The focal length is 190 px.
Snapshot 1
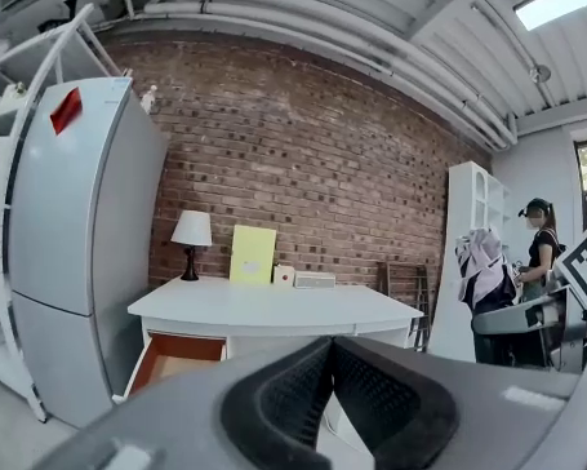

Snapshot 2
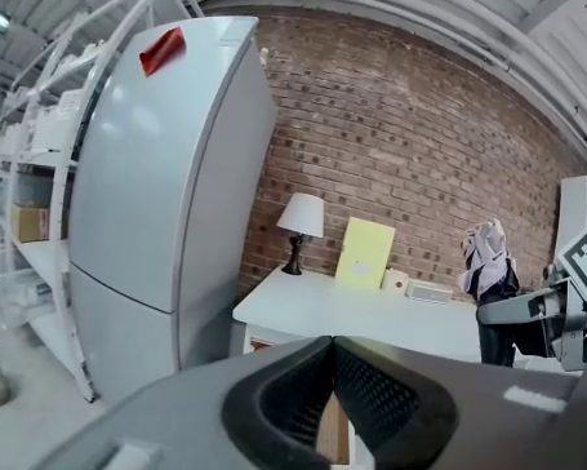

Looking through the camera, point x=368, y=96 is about 0.93 metres away.
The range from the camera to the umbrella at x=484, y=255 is 0.19 metres.
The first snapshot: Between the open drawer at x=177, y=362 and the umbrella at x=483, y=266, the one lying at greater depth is the open drawer.
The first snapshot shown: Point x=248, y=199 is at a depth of 1.19 metres.
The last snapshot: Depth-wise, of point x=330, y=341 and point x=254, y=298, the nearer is point x=330, y=341.
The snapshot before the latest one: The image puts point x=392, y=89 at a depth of 1.43 metres.
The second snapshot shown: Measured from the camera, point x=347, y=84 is 0.94 metres away.
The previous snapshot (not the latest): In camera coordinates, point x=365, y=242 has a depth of 1.34 metres.
